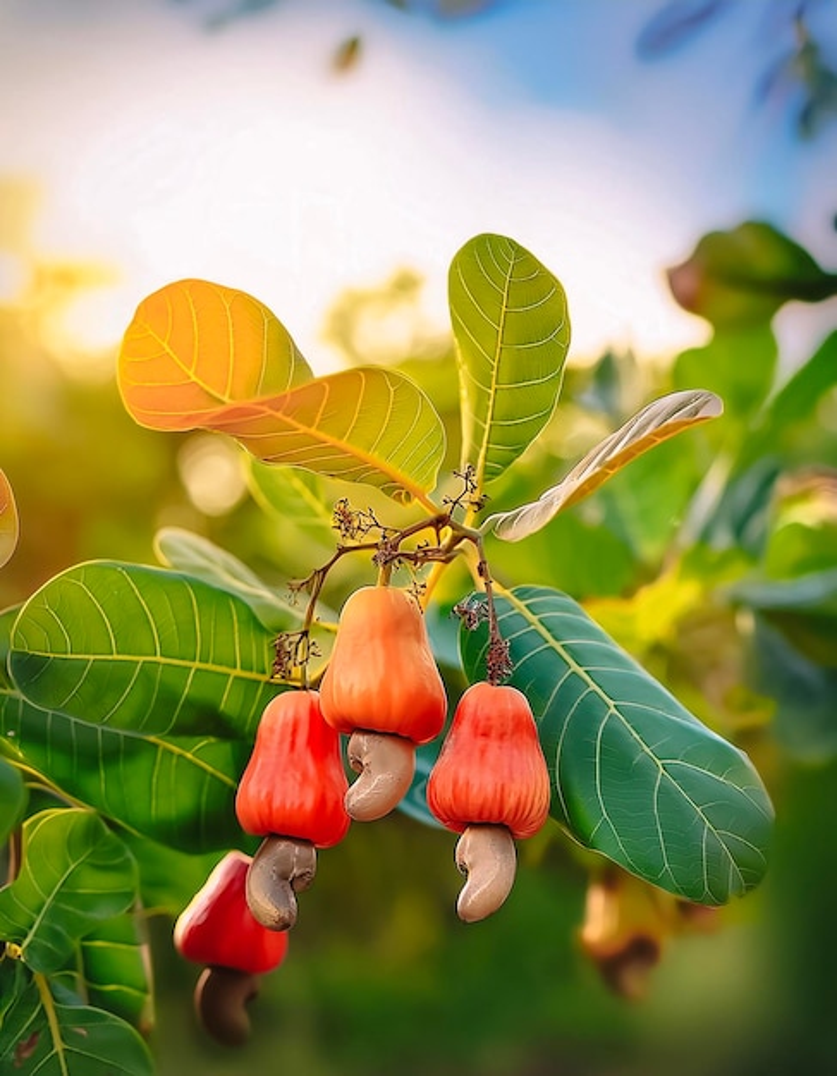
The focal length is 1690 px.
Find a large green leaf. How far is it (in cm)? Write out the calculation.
Location: (629, 755)
Edge pixels: (499, 600), (746, 889)
Apparent size = √((746 − 499)² + (889 − 600)²) = 380 px
True size ≈ 13.5 cm
Depth = focal length × true size / apparent size = 1690 × 13.5 / 380 = 60.0 cm
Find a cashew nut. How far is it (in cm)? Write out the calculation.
Location: (485, 870)
Edge pixels: (475, 922), (492, 825)
Apparent size = √((492 − 475)² + (922 − 825)²) = 98 px
True size ≈ 3.2 cm
Depth = focal length × true size / apparent size = 1690 × 3.2 / 98 = 55.2 cm
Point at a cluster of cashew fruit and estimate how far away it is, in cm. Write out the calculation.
Location: (384, 762)
Edge pixels: (236, 803), (535, 727)
Apparent size = √((535 − 236)² + (803 − 727)²) = 309 px
True size ≈ 10.5 cm
Depth = focal length × true size / apparent size = 1690 × 10.5 / 309 = 57.4 cm
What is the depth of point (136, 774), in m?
0.678
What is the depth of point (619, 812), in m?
0.593
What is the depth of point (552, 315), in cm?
64.0
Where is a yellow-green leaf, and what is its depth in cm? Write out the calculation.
Location: (506, 349)
Edge pixels: (497, 476), (506, 238)
Apparent size = √((506 − 497)² + (476 − 238)²) = 238 px
True size ≈ 9.2 cm
Depth = focal length × true size / apparent size = 1690 × 9.2 / 238 = 65.3 cm
